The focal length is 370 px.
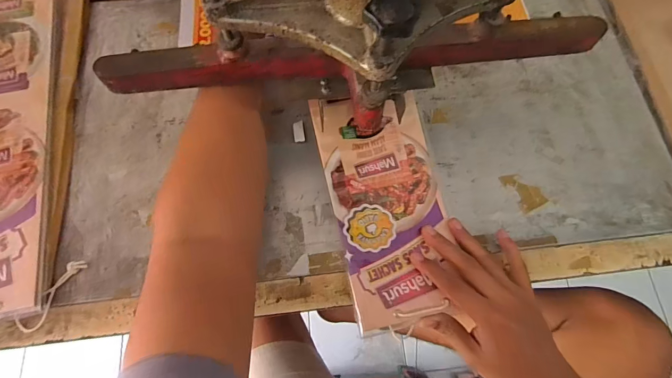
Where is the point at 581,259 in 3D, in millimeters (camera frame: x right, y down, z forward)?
(274, 79, 409)

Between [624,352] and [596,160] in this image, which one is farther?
[624,352]

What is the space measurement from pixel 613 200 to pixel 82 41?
0.684 meters

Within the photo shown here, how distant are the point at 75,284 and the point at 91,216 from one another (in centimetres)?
7.3

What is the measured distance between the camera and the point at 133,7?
1.683ft

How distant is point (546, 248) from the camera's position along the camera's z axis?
0.410 metres

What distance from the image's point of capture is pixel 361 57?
27.8 cm

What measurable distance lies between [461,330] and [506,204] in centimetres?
15.1

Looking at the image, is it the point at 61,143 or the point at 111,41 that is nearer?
the point at 61,143

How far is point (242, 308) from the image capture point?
301 mm

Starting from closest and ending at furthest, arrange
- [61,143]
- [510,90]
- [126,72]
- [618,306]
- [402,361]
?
[126,72] < [61,143] < [510,90] < [618,306] < [402,361]

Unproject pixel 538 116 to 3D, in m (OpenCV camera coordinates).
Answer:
(0.255, -0.092, 0.462)

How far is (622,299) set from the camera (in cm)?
55.1

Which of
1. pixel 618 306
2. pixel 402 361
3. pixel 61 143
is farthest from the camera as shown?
pixel 402 361

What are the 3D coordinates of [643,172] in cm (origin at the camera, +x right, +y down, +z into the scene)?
(36.7, -2.0, 43.8)

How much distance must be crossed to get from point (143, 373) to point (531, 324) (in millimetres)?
335

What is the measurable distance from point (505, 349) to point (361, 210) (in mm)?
195

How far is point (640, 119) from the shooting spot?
1.522 ft

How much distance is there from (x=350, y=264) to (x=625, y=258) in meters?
0.308

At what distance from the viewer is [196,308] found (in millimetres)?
269

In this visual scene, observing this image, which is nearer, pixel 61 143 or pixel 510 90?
pixel 61 143

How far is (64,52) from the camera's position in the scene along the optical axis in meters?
0.461

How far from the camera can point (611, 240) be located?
1.347 feet
